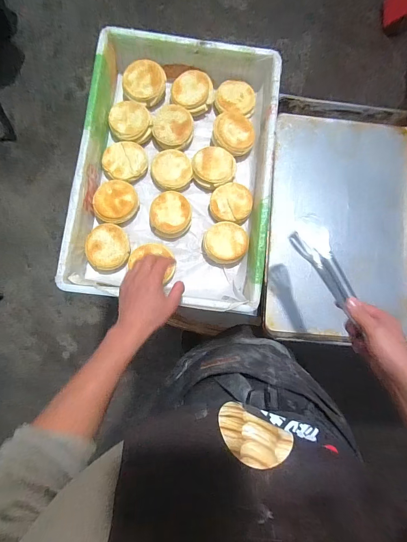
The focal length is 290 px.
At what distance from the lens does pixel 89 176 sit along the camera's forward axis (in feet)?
2.131

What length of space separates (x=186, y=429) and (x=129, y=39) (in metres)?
0.804

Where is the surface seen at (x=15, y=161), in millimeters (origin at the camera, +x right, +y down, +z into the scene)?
(-995, -579, 1557)

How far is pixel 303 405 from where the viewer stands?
0.430 metres

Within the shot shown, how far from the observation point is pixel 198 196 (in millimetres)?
726

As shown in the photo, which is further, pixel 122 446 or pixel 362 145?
pixel 362 145

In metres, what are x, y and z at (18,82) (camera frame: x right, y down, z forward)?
(-0.986, -1.001, 1.566)

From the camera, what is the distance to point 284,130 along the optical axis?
2.534ft

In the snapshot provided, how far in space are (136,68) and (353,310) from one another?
0.720 m

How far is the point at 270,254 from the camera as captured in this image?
72.5 centimetres

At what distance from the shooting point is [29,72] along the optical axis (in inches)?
62.46

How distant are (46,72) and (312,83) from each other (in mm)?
1476

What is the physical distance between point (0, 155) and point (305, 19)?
192.4 centimetres

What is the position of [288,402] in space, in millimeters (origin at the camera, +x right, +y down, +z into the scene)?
(120, 187, 418)

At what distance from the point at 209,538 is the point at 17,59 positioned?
214.5 cm

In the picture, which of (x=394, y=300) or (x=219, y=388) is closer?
(x=219, y=388)

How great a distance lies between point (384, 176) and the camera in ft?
2.526

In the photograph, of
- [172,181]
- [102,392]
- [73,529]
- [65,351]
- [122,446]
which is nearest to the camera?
[73,529]

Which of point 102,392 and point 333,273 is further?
point 333,273

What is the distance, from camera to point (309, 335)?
0.686 meters

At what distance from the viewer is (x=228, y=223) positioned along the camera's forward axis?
2.244 ft

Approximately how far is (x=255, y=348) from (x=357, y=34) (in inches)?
91.18

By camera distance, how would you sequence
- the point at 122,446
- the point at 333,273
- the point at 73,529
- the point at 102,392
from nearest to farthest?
the point at 73,529 < the point at 122,446 < the point at 102,392 < the point at 333,273
